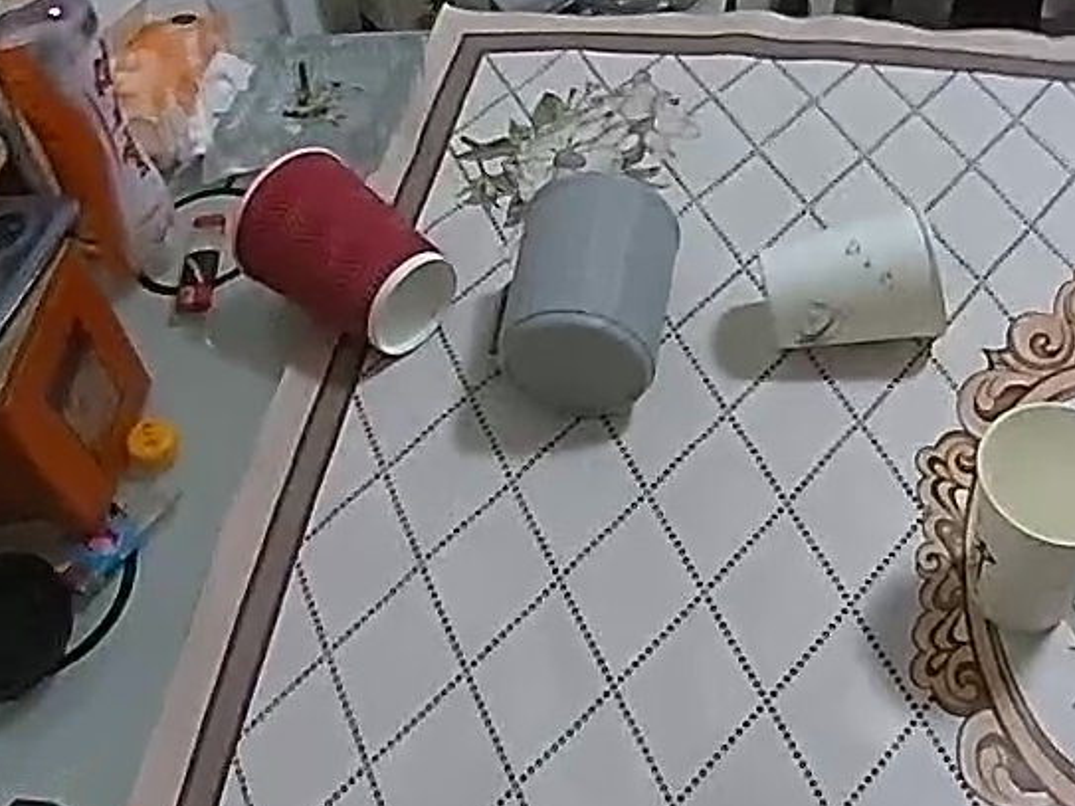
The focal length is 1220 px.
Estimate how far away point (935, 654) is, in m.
0.522
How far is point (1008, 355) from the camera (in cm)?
62.2
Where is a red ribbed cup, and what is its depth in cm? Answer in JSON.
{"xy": [315, 230], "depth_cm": 62.6}
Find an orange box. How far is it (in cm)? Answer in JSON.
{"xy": [30, 444], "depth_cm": 53.9}
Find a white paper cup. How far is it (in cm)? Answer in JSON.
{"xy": [1054, 490], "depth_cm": 47.1}
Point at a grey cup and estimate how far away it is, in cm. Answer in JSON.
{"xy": [581, 329], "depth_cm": 56.6}
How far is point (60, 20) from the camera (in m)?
0.588
